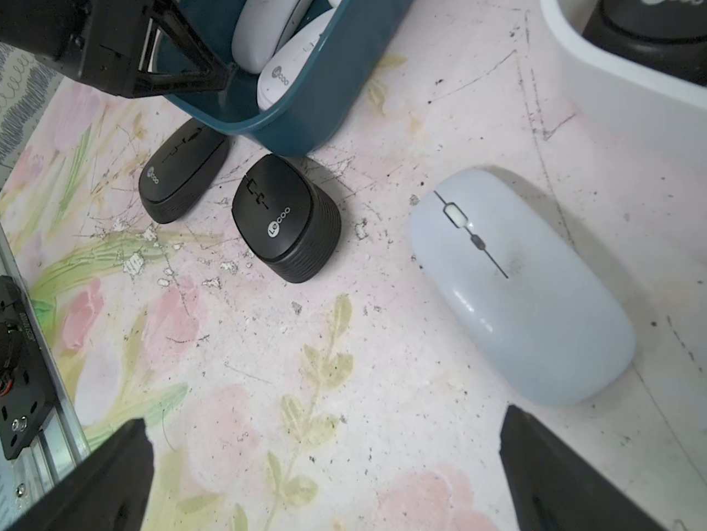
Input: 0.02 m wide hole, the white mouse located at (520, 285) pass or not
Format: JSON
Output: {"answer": false}
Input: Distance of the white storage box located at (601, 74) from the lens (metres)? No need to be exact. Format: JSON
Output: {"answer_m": 0.13}
